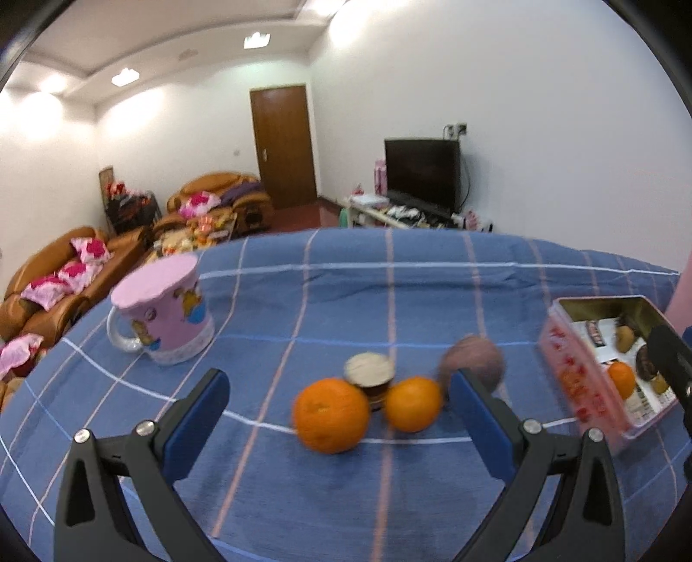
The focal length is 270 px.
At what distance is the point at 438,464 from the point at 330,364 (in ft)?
0.38

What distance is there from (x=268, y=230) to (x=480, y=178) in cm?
251.9

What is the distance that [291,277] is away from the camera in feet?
0.95

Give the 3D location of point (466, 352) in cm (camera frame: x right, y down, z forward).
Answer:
(8.1, 3.6, 15.3)

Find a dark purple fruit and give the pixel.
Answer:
[474, 363]

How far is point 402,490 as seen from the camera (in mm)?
120

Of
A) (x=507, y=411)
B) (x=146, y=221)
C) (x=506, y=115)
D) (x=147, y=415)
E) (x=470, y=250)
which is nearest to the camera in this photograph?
(x=507, y=411)

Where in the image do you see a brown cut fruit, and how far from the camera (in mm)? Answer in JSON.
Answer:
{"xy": [370, 374], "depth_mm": 168}

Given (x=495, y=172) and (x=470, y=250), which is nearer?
(x=470, y=250)

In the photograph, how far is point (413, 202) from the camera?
170.5cm

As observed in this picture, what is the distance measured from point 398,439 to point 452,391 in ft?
0.23

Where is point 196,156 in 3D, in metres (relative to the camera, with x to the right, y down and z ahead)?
(-2.151, -2.106, 3.182)

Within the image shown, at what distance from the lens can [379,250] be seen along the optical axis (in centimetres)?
27.8

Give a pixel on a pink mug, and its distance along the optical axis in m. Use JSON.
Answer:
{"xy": [167, 311], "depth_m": 0.199}

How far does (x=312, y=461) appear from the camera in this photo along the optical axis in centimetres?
14.2

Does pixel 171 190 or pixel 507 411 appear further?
pixel 171 190

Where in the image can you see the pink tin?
(575, 381)

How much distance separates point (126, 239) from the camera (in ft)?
7.72

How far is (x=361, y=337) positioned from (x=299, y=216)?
3625mm

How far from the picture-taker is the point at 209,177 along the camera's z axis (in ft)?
10.50

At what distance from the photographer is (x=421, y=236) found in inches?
10.96
